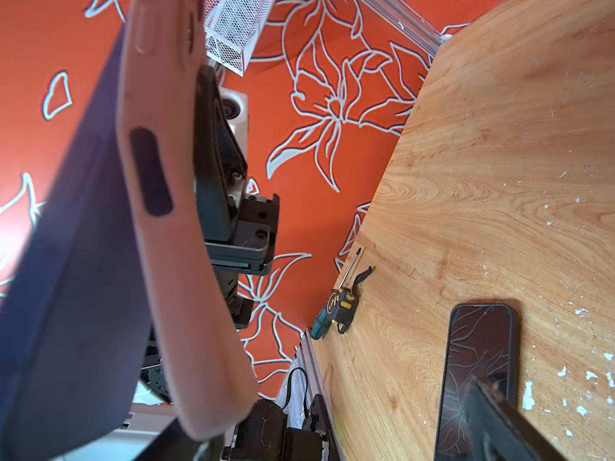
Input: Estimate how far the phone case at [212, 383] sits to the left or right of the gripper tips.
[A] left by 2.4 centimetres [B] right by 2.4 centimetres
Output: [A]
